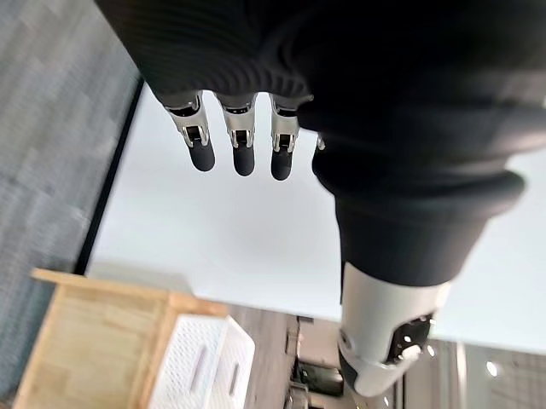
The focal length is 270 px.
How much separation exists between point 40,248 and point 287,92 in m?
0.706

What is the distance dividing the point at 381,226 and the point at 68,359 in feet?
1.968

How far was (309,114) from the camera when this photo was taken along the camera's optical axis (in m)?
0.061

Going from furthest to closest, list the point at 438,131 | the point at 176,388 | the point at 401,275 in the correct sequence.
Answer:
1. the point at 176,388
2. the point at 401,275
3. the point at 438,131

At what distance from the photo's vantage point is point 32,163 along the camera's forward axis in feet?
1.758

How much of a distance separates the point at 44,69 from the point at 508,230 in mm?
984

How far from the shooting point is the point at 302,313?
53.4 cm

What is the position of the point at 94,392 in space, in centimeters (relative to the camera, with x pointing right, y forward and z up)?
(-29.9, 43.2, -28.0)

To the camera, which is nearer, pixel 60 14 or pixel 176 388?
pixel 176 388

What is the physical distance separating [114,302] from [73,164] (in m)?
0.362

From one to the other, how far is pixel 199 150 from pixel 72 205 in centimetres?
64.1

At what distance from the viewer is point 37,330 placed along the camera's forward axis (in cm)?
55.2

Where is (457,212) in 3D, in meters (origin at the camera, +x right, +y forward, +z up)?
(0.040, 0.060, 0.002)

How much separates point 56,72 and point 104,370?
60.7cm

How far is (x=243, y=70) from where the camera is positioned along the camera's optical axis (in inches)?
2.87

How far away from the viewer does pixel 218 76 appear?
0.077 metres

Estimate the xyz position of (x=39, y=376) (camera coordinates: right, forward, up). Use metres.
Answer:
(-0.411, 0.454, -0.269)

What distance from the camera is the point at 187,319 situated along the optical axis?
1.640ft

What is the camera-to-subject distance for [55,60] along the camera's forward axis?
561 mm

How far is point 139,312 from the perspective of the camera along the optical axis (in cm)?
46.7

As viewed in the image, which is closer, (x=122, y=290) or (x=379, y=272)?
(x=379, y=272)

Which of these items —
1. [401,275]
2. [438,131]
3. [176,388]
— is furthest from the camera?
[176,388]

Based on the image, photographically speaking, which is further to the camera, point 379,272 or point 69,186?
point 69,186
